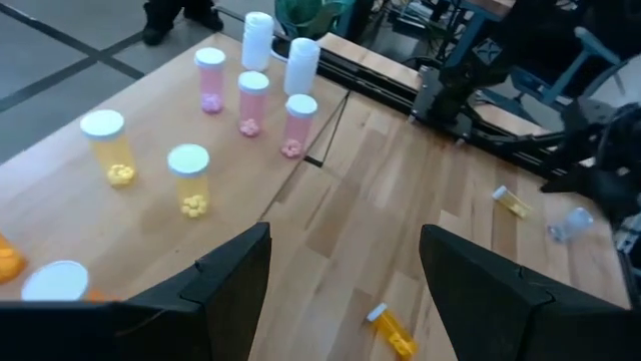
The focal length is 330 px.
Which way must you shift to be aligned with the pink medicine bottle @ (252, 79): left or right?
left
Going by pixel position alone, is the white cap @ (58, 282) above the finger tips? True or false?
false
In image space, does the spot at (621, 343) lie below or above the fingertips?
below
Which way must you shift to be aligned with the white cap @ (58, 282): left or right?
left
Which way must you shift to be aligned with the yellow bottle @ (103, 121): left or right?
left
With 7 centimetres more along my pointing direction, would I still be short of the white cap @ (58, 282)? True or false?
false
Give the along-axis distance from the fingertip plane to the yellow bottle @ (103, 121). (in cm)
roughly 13 centimetres
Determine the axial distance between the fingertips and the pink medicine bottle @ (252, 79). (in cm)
roughly 21 centimetres
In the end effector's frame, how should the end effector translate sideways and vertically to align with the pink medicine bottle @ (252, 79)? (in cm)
left 7 centimetres / up 4 centimetres
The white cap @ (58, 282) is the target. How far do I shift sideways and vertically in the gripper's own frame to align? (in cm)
left 14 centimetres / down 4 centimetres
